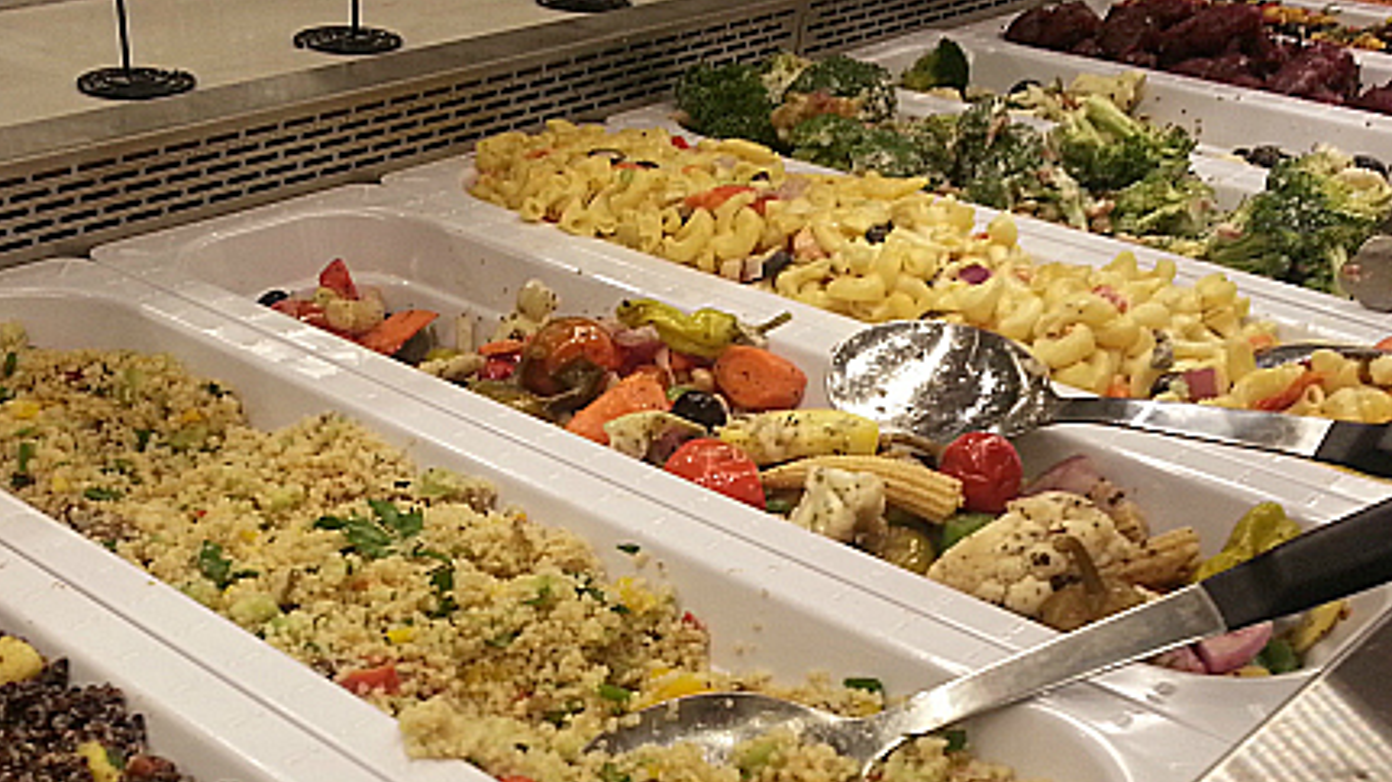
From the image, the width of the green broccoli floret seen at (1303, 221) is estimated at 6.6 cm.
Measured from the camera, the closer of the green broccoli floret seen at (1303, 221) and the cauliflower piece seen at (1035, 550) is the cauliflower piece.
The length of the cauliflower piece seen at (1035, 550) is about 5.1 cm.
